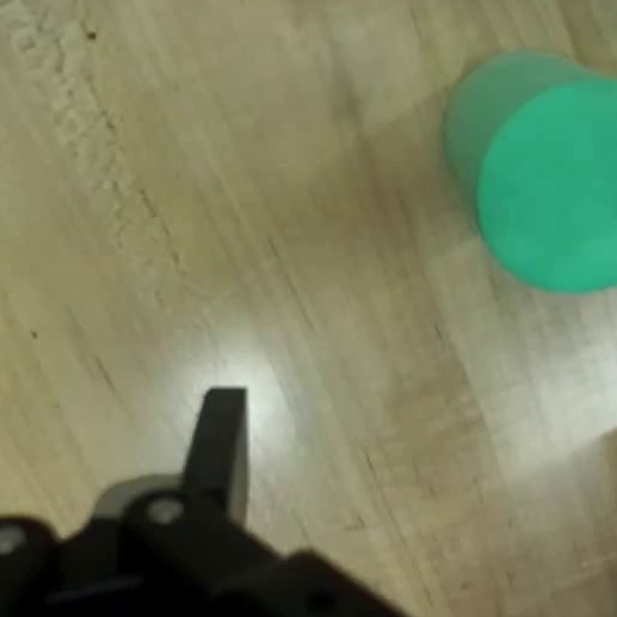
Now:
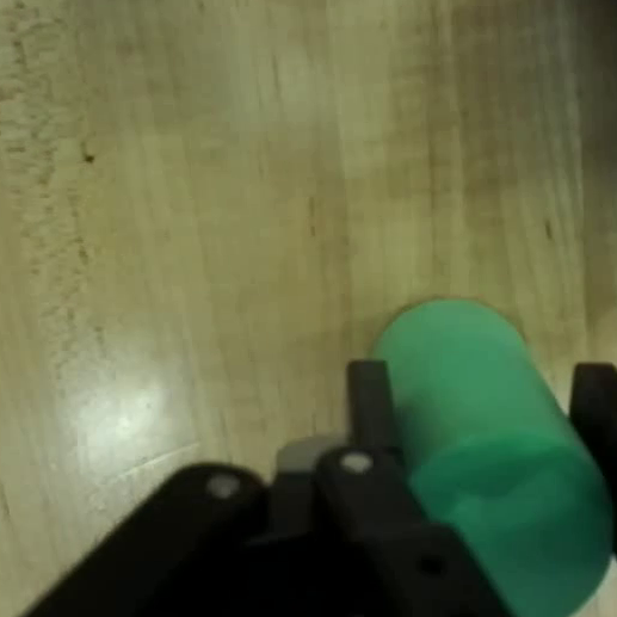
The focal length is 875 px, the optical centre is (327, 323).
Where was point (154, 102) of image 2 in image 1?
out of view
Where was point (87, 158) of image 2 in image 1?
[90, 35]
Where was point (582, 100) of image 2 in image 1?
out of view
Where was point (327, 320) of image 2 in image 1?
[338, 125]
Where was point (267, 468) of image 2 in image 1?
[323, 281]
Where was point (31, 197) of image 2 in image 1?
[52, 86]
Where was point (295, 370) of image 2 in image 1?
[322, 181]
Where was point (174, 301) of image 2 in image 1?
[200, 146]
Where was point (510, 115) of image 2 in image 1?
out of view
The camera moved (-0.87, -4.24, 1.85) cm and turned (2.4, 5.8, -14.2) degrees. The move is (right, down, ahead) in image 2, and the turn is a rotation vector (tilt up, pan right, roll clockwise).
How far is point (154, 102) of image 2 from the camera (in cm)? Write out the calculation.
In image 1: out of view, so can't triangulate
Depth: about 20.2 cm
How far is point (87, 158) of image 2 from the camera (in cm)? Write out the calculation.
In image 1: (90, 35)
Lens distortion: small
Without the rotation = (90, 35) rotated by (-2.4, -5.8, 14.2) degrees = (73, 6)
Parallax in y = 6 - 158 = -152 px
Pixels from centre = 6 - 323 = -317 px
Depth = (focal length * move down - pixels from centre * move ahead) / parallax = (875 * (-4.24) - (-317) * 1.85) / (-152) = (-3710 - (-586.45)) / (-152) = -3123.55 / (-152) = 20.5 cm
